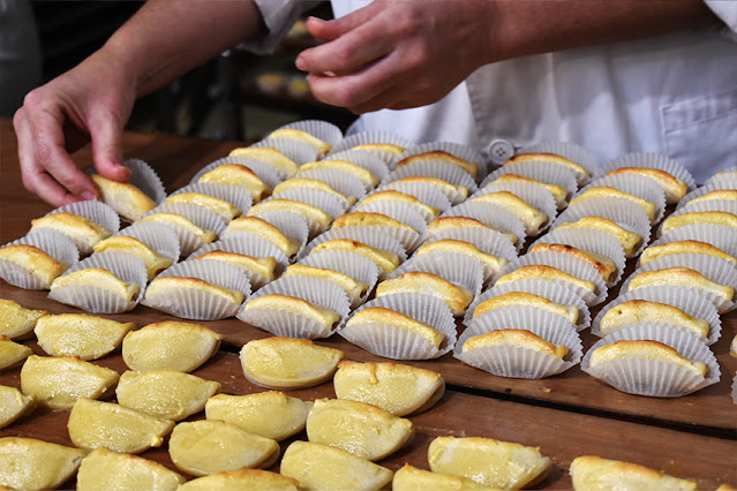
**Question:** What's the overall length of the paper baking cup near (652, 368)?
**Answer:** 8.5 centimetres

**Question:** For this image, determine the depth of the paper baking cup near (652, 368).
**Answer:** 76.6 centimetres

